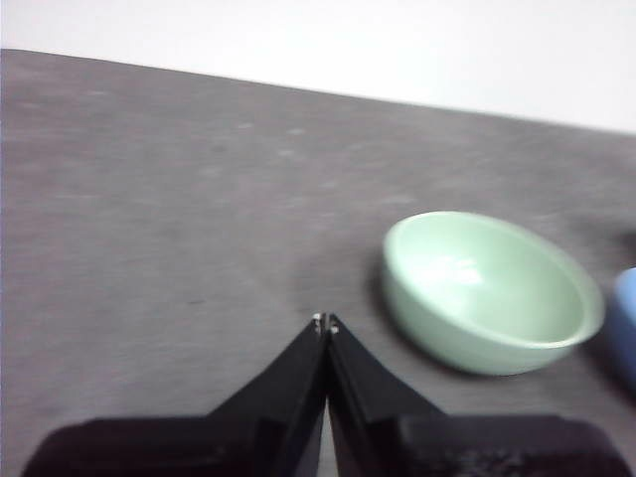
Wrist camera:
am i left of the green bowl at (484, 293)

yes

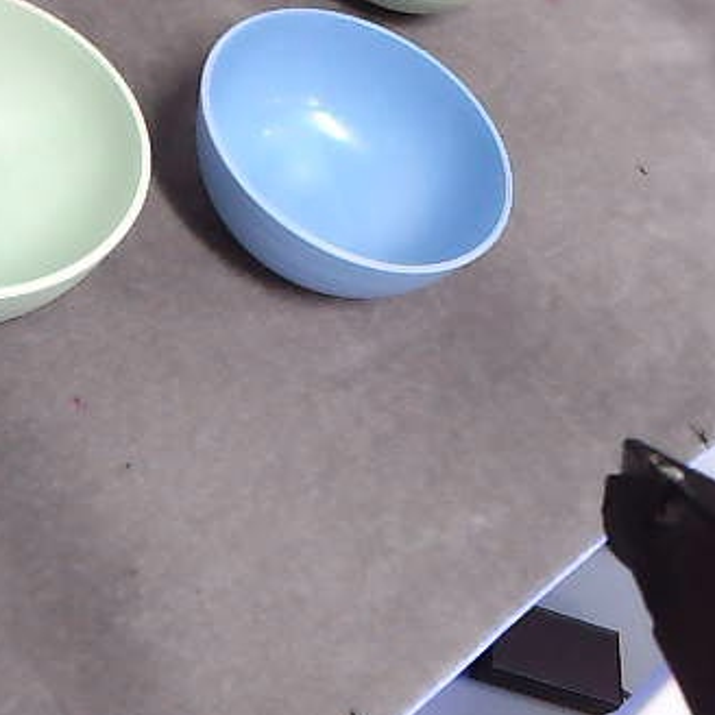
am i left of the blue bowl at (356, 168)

yes

